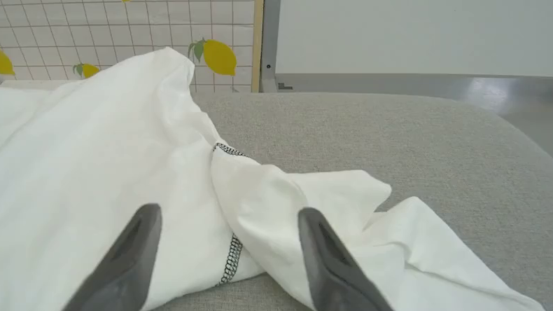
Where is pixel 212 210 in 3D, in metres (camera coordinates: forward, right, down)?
(0.226, -0.043, 0.037)

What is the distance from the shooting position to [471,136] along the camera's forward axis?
14.85 inches

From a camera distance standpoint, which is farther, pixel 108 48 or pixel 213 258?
pixel 108 48

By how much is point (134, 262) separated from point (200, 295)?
13.0 cm

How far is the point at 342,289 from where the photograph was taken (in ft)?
0.256

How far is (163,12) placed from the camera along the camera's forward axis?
2.561 ft

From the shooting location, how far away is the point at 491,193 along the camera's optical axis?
0.306 m

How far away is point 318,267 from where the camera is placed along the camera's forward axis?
8.6 centimetres

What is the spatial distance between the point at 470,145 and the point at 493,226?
0.361 ft

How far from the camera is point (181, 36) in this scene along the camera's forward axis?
816mm

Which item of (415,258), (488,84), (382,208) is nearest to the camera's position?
(415,258)

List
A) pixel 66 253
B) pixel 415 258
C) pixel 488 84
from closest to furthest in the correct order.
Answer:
pixel 66 253
pixel 415 258
pixel 488 84

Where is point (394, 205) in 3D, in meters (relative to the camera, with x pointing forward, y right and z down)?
(0.275, 0.087, 0.038)

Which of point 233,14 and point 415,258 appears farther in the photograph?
point 233,14

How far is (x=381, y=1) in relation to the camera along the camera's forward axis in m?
0.981

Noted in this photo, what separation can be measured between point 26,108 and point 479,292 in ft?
1.241

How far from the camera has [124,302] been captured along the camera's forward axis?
65 mm

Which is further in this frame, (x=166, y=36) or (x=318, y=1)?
(x=318, y=1)

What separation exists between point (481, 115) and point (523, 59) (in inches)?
34.35

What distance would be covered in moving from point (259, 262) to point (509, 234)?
19.2 cm

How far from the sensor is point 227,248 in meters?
0.206

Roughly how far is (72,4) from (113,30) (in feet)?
0.343

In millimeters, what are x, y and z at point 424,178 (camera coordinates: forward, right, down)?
(307, 120, 20)
